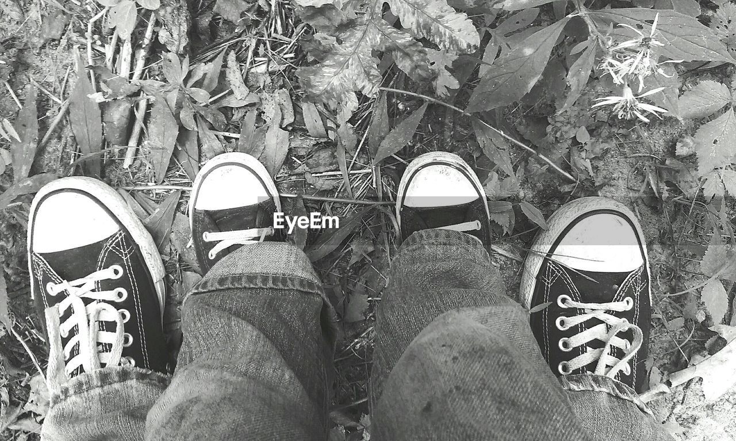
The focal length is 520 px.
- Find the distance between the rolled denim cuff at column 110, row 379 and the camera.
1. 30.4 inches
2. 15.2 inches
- 2.
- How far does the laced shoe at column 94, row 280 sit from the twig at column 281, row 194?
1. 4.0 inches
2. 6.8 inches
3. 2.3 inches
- 2.
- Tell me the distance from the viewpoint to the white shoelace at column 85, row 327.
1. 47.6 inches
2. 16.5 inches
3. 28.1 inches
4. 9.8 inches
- 2.
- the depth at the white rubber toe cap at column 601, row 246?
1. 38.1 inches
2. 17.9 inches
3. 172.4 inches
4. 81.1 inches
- 2.
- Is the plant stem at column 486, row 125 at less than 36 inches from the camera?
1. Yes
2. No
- 1.
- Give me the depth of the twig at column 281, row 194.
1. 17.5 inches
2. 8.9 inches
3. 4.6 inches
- 1.
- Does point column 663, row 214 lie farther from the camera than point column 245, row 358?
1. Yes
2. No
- 1.
